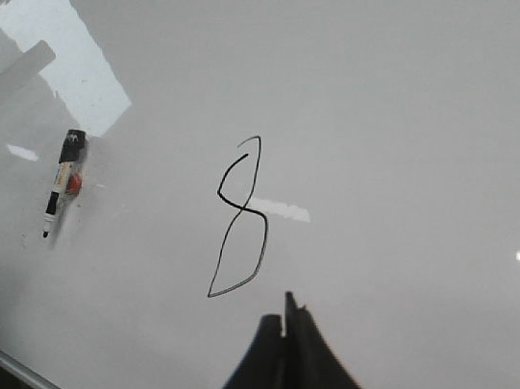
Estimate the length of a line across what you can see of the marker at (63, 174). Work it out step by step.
Physical size ≈ 14.1 cm
Edge pixels: (43, 236), (79, 130)
Size in pixels = √((79 - 43)² + (236 - 130)²) = 112 px
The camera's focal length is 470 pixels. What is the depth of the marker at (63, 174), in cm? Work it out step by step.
Depth = focal length · physical size / size in pixels = 470 · 14.1 / 112 = 59.2 cm
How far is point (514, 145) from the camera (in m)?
0.364
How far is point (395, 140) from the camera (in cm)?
41.3
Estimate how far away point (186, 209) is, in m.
0.511
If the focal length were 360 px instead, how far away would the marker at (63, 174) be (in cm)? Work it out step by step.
Depth = focal length · physical size / size in pixels = 360 · 14.1 / 112 = 45.3 cm
